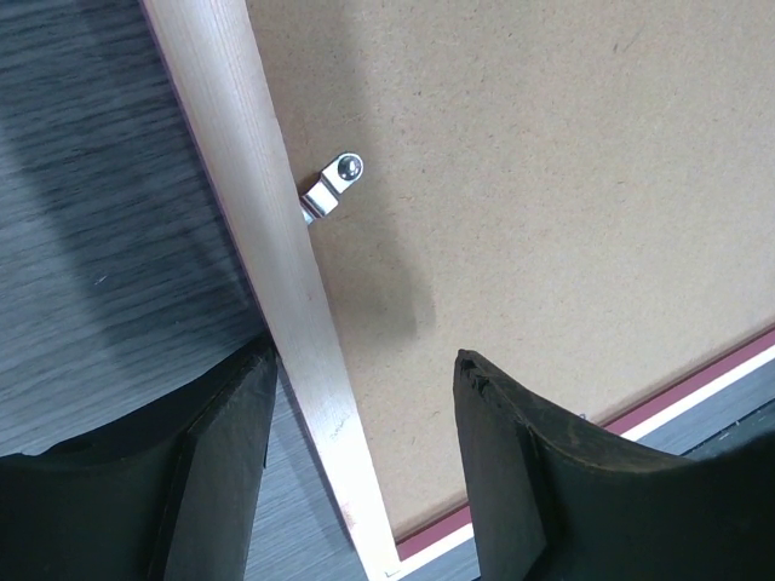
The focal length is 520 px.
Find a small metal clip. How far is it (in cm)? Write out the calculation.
Location: (342, 172)
Edge pixels: (305, 217), (356, 154)
Span in the image = sqrt((356 - 305)^2 + (217 - 154)^2) = 81 px
Physical span ≈ 2.0 cm
Distance = focal length * physical span / span in the image = 520 * 2.0 / 81 = 12.8 cm
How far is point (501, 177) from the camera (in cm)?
15.2
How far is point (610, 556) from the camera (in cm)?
5.8
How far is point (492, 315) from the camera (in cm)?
18.6
